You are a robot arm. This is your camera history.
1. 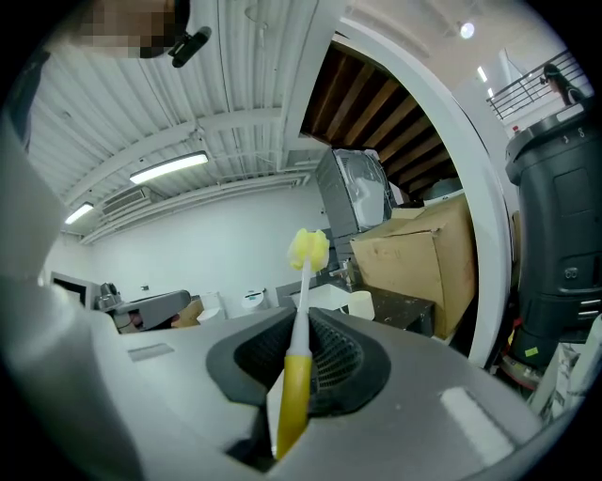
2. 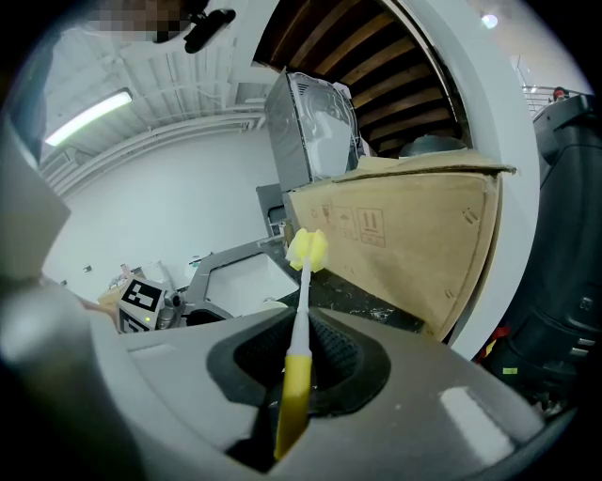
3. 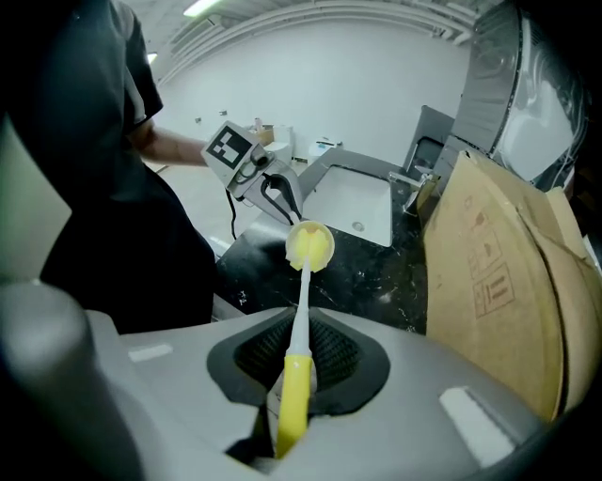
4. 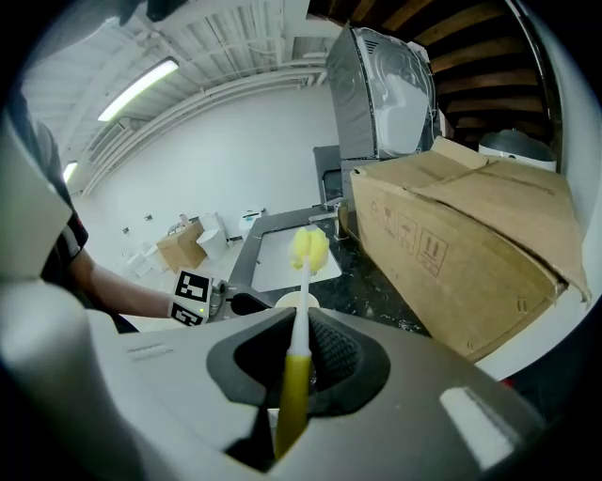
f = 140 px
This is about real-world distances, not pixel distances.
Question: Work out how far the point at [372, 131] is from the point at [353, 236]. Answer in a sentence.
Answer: It's about 1.8 feet.

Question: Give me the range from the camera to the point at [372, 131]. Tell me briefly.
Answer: Looks like 1.9 feet.

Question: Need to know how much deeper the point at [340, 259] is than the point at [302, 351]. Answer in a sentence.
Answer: I'd say 1.3 feet.

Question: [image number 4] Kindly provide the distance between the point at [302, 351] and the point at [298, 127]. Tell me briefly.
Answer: Around 9.0 feet.

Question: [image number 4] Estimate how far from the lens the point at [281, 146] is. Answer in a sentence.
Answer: I'd estimate 7.0 feet.

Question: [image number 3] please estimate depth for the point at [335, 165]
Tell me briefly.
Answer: Close to 2.2 feet.

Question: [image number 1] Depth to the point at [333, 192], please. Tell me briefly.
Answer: Roughly 4.4 feet.

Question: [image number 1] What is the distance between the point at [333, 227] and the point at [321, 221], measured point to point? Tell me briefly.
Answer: Looks like 5.4 feet.

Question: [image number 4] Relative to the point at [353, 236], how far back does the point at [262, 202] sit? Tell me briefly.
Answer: 6.3 feet.

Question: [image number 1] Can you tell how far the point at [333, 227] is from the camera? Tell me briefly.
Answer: 5.0 feet.

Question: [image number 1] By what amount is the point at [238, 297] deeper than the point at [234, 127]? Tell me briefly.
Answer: Just about 3.2 feet.

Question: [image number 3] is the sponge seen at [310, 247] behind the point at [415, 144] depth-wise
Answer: no

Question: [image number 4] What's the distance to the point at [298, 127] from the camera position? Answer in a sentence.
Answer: That's 6.7 feet.

